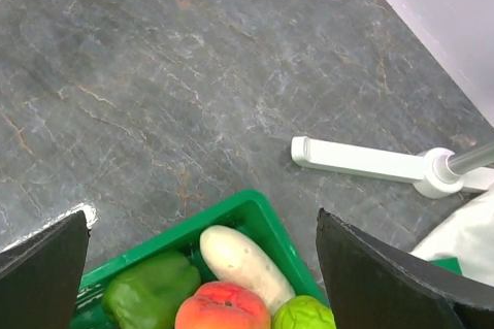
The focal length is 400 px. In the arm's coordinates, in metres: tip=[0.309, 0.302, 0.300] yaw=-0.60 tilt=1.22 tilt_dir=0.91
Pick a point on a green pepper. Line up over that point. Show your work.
Green pepper: pixel (142, 298)
Going straight down, the gripper lands at: (166, 278)
Gap right in the picture ≈ -0.020 m
Gap up in the picture ≈ -0.017 m
Picture right, in the arm's axes = (cos(yaw), sin(yaw)) = (cos(-0.60), sin(-0.60)) = (0.825, -0.565)
Picture up, in the arm's axes = (-sin(yaw), cos(yaw)) = (0.565, 0.825)
Move = gap right · picture right + gap up · picture up = -0.020 · (0.825, -0.565) + (-0.017) · (0.565, 0.825) = (-0.026, -0.003) m
New position = tip + move = (0.309, 0.302) + (-0.026, -0.003) = (0.283, 0.299) m
Distance to move = √((-0.026)² + (-0.003)²) = 0.026 m
Lined up before the move (within 0.02 m)? 0.026 ≥ 0.02, so no
